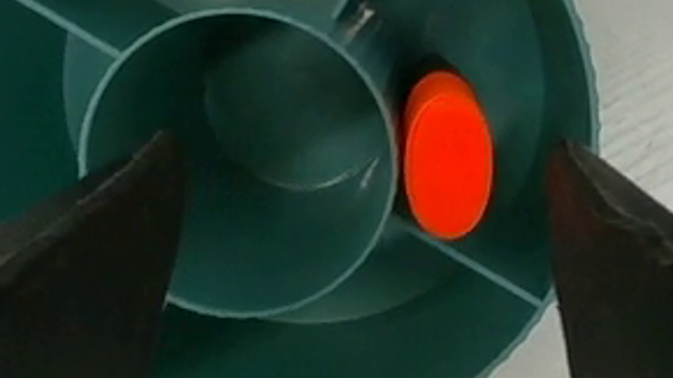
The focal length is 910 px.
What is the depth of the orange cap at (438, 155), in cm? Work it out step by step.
True size ~ 1.7 cm
Endpoints: (402, 155), (493, 155)
Size in pixels = 493 - 402 = 91 px
Depth = focal length * true size / size in pixels = 910 * 1.7 / 91 = 17.0 cm
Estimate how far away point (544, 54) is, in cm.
25.4
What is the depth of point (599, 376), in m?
0.114
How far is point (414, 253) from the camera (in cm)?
27.6
